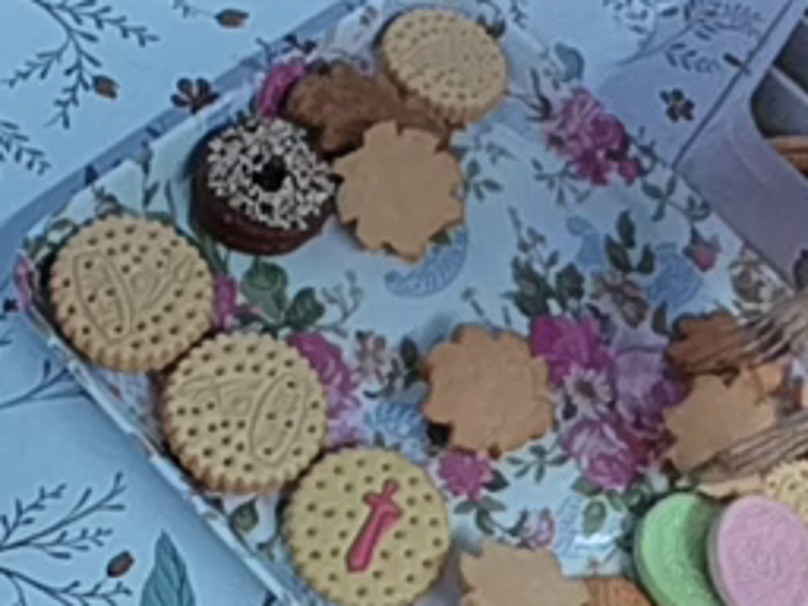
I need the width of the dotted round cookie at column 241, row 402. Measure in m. approximately 0.047 meters
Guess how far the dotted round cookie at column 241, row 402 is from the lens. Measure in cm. approximately 30.3 centimeters
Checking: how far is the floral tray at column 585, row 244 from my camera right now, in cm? approximately 37.2 centimeters
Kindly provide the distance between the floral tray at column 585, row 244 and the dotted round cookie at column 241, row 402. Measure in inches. approximately 5.6 inches
